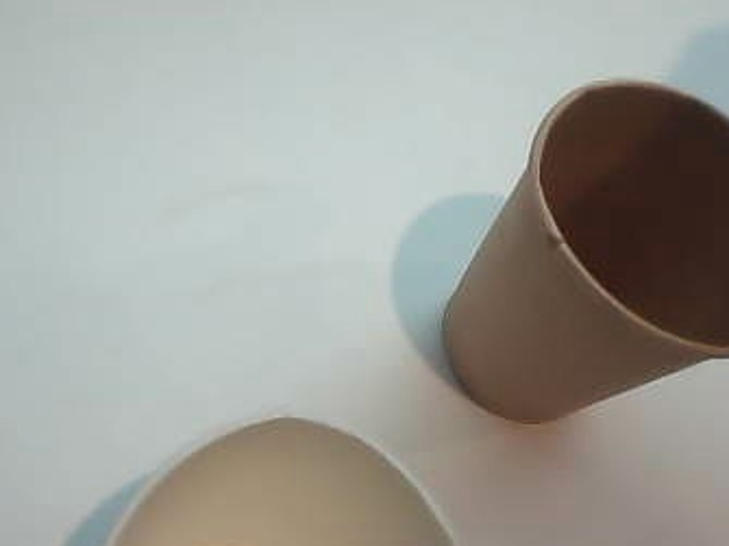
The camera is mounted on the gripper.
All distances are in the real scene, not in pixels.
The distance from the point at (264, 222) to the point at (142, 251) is 0.040 meters.
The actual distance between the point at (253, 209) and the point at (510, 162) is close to 0.099 meters.
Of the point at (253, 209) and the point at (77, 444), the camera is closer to the point at (77, 444).
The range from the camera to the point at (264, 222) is 0.317 meters.
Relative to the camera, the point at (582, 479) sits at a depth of 0.310 meters.
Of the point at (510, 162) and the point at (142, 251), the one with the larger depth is the point at (510, 162).
